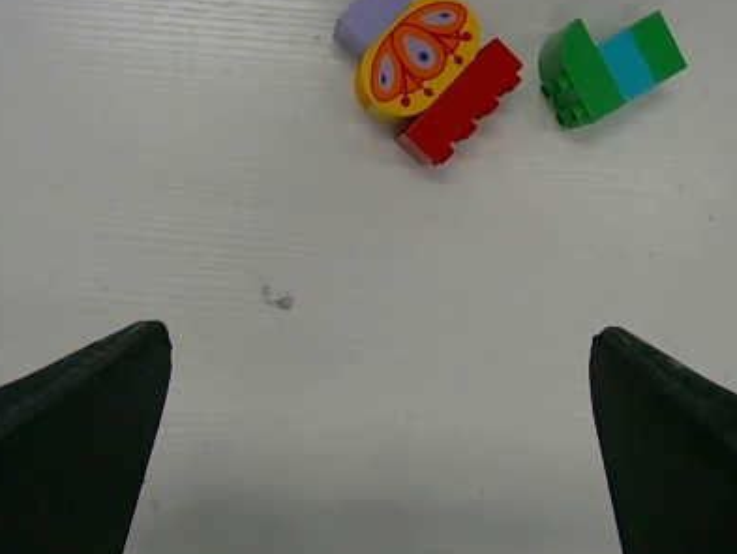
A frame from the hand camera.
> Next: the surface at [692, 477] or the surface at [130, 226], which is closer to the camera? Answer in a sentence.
The closer one is the surface at [692, 477].
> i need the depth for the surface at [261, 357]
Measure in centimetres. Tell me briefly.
Roughly 36.3 centimetres from the viewpoint.
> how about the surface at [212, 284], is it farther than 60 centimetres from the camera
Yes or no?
No.
